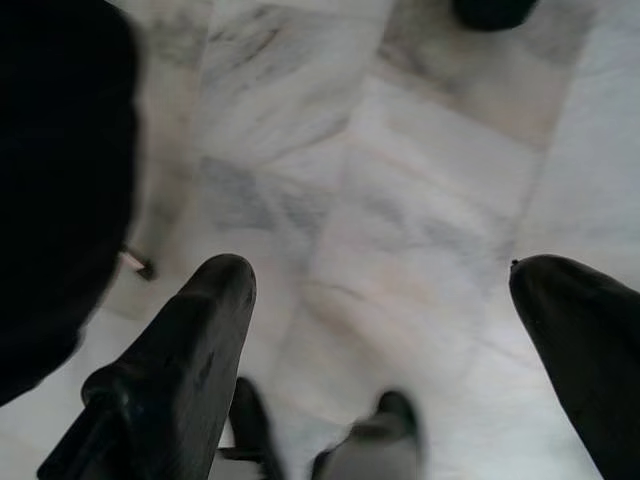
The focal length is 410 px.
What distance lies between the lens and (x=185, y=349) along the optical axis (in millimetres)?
63

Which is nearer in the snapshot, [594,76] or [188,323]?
[188,323]

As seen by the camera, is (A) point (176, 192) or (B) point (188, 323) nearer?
(B) point (188, 323)

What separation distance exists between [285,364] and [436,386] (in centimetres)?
23.1

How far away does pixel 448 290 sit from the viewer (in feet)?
1.95

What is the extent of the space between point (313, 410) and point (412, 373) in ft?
0.54

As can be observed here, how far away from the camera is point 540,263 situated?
0.09 m

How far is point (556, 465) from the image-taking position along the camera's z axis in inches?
21.34

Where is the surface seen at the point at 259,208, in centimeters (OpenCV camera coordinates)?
(-10.1, -4.7, 68.3)

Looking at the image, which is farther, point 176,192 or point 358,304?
point 176,192

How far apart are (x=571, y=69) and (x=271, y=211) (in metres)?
0.51

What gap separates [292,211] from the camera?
663 mm

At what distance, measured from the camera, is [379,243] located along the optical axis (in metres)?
0.62

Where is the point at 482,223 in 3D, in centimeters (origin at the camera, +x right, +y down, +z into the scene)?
(24.2, -1.9, 59.5)

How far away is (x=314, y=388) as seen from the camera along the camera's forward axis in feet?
2.05

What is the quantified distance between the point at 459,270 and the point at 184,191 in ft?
1.66

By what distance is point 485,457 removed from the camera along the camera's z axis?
0.56m

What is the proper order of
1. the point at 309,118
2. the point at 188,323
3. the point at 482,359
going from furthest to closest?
the point at 309,118 > the point at 482,359 > the point at 188,323

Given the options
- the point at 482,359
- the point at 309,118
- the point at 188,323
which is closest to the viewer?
the point at 188,323

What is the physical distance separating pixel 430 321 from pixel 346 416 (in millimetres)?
193

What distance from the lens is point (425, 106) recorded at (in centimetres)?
63.2

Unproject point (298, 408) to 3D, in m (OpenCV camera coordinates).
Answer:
(-0.032, 0.269, 0.628)

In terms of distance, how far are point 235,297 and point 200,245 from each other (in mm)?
658
